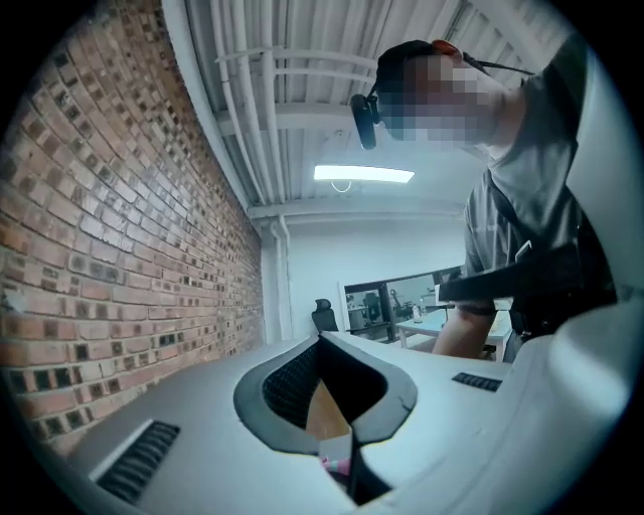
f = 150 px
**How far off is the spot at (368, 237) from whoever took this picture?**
approximately 267.3 centimeters

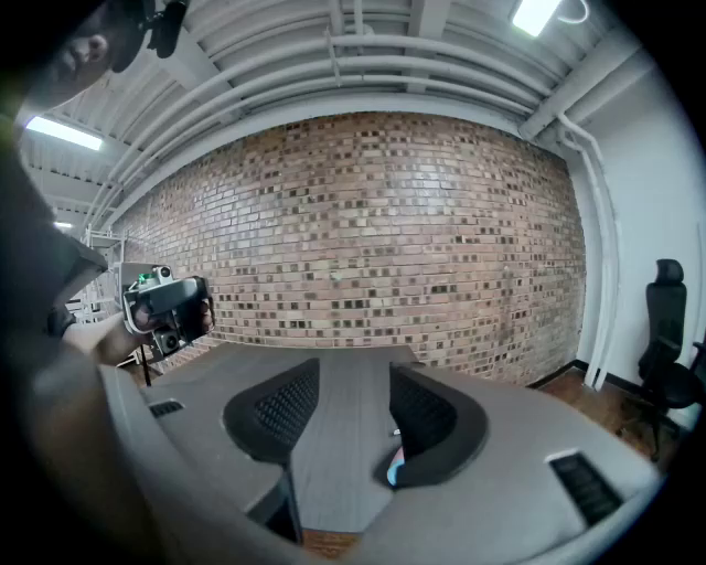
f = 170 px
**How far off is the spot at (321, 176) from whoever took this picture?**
approximately 97.6 centimeters

